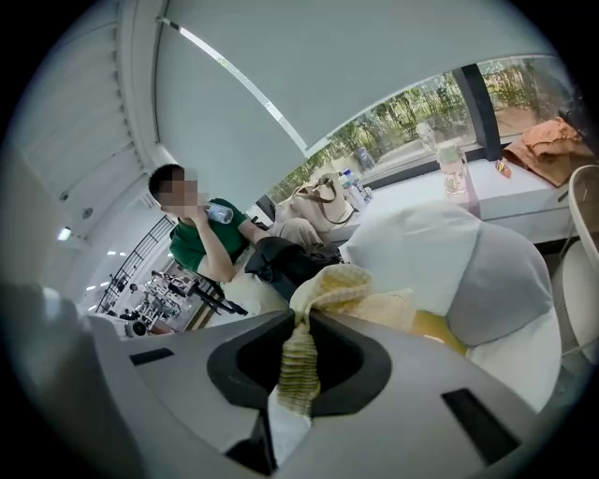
Is the garment at (348, 284) more remote from the camera than the point at (423, 281)? Reply YES or NO.
NO
I want the one farther from the camera, the point at (271, 318) or the point at (428, 208).
point at (428, 208)
What's the z-distance of the point at (351, 156) from the camera in centimetres? Digits only.
90.7
depth of the point at (238, 162)
I need it in centimetres. Digits only.
99.2
Now find how far the point at (238, 162) is from the garment at (348, 284). I need it in centimetres. Digits only.
123.0
I'd like the distance from the camera to the point at (327, 156). I need it in centimetres. Digits only.
104.6
The point at (265, 254) — depth in centimetres? Digits only.
43.8
